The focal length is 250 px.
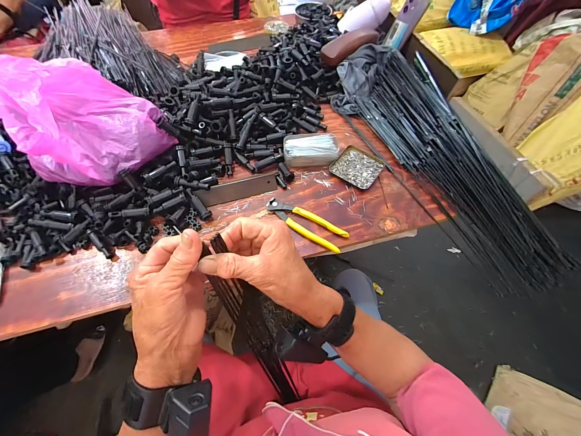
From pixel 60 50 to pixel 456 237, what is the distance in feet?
3.206

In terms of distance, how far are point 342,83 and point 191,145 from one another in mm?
398

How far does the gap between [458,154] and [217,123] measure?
50.9 centimetres

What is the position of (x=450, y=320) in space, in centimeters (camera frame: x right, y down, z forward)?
(75.1, 48.3, 118.1)

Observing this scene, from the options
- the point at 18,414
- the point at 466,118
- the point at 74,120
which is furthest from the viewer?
the point at 18,414

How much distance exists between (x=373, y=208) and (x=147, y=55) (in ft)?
2.463

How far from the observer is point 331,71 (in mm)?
655

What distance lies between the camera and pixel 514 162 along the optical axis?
1.519 feet

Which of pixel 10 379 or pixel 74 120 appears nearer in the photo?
pixel 74 120

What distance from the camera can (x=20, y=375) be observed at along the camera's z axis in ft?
2.679

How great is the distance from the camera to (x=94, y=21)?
72.3cm

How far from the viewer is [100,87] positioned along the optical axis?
48.9 cm

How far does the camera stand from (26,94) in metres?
0.392

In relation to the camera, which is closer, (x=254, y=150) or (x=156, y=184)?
(x=156, y=184)

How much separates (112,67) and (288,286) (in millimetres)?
707

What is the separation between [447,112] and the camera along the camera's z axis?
55.7cm

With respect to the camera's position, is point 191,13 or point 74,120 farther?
point 191,13

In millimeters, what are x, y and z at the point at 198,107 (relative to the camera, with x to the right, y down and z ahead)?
(-193, -230, 525)

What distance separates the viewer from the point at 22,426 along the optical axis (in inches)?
30.87

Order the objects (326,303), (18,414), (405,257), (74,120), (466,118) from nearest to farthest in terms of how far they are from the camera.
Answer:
(326,303) → (74,120) → (466,118) → (18,414) → (405,257)

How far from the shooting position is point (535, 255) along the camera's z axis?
44.5 cm

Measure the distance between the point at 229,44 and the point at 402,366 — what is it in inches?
36.12

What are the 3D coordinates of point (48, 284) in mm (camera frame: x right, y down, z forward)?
(-412, 113, 425)
